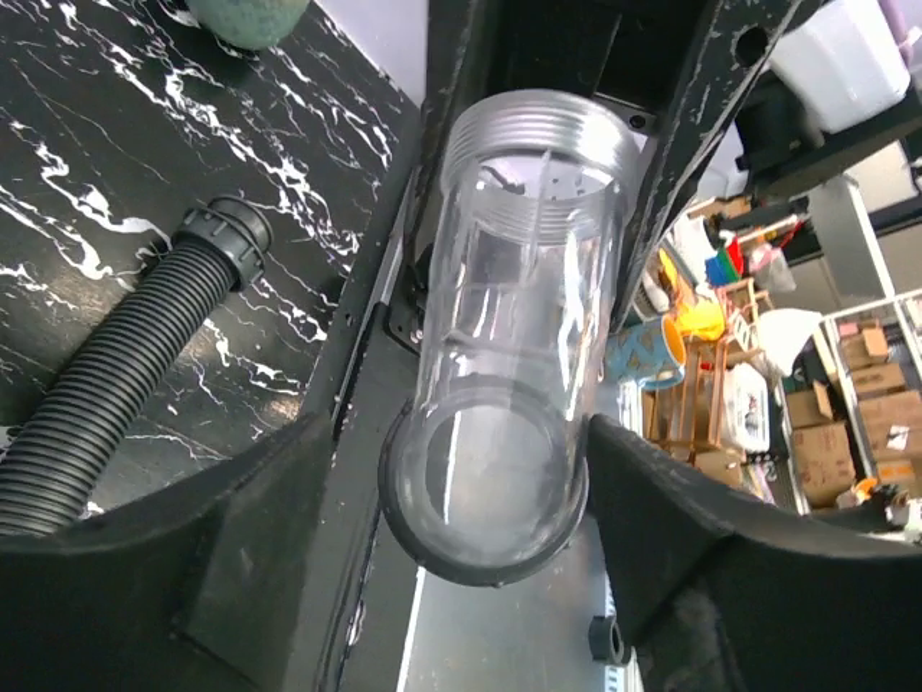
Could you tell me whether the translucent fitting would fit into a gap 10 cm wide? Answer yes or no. Yes
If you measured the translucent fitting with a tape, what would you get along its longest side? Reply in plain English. around 12.5 cm
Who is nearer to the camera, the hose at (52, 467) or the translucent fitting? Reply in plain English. The translucent fitting, by the look of it.
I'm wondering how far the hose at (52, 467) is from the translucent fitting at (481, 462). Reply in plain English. About 27.6 cm, straight-line.
